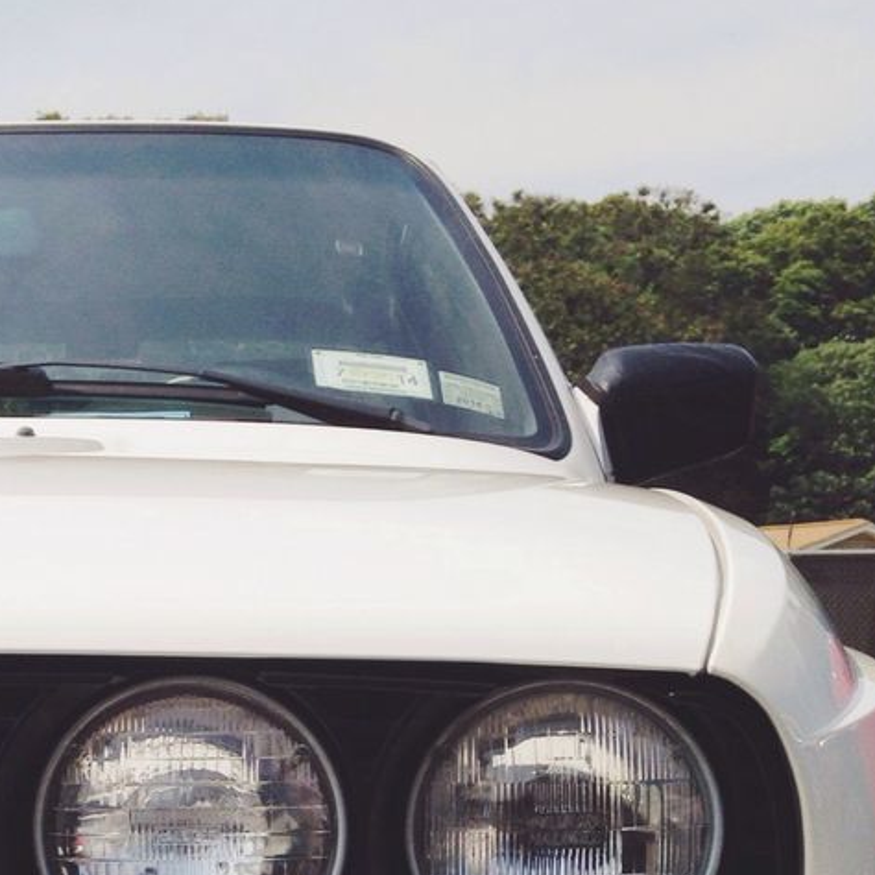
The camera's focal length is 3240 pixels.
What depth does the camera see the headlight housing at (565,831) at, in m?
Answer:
1.73 m
